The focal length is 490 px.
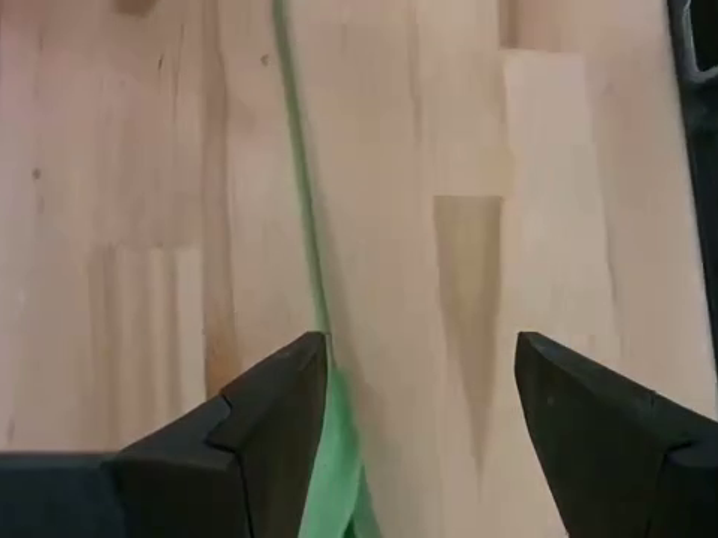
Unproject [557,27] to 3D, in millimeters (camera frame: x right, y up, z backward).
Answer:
(98, 119, -233)

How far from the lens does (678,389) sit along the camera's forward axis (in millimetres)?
222

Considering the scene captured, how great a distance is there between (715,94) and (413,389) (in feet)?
0.658

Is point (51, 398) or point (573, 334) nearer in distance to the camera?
point (51, 398)

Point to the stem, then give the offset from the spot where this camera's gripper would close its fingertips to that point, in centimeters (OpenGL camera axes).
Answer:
[307,224], offset (-3.6, 3.8, -9.1)

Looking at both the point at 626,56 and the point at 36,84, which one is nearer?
the point at 36,84

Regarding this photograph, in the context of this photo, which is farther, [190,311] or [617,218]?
[617,218]

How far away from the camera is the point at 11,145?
0.185 metres

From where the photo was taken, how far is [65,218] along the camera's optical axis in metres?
0.185

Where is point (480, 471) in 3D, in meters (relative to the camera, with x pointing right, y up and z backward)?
(0.052, -0.086, -0.201)

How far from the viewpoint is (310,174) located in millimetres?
203

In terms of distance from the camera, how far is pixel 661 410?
0.067 metres

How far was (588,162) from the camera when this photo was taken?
227mm

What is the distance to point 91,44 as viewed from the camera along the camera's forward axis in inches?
7.64

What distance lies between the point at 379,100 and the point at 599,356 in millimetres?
153

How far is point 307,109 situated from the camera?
206 mm

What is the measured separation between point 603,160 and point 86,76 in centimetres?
22.9
